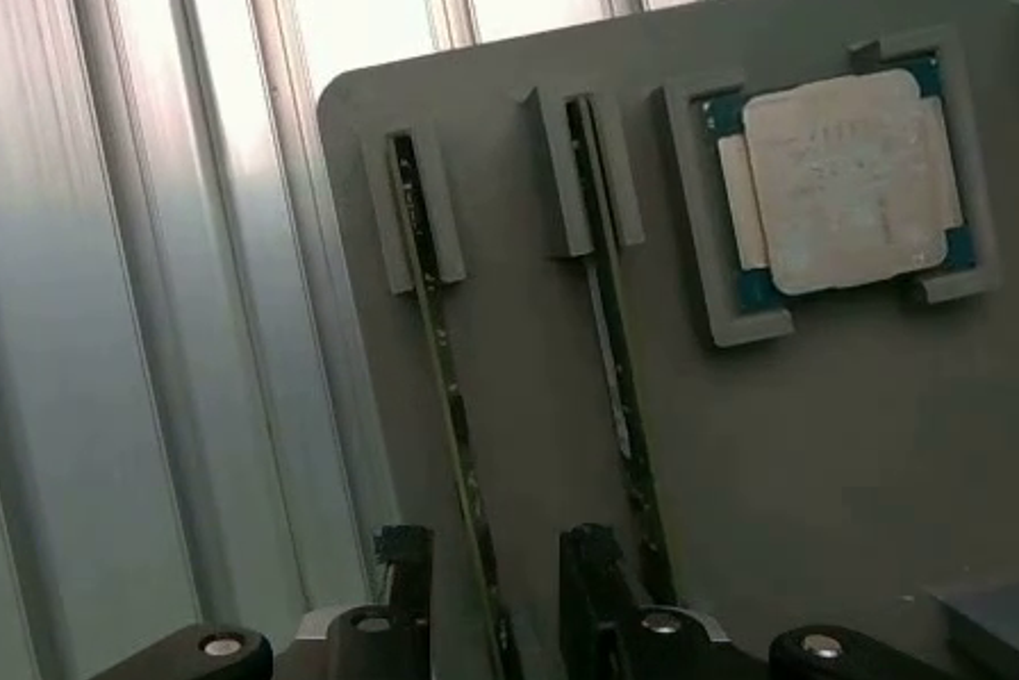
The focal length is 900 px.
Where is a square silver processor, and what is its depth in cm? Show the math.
Location: (838, 171)
Edge pixels: (731, 203), (950, 161)
Apparent size = √((950 - 731)² + (203 - 161)²) = 223 px
Physical size ≈ 4.8 cm
Depth = focal length × physical size / apparent size = 900 × 4.8 / 223 = 19.4 cm
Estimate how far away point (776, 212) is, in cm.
18.6
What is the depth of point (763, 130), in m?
0.186
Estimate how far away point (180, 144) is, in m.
0.207
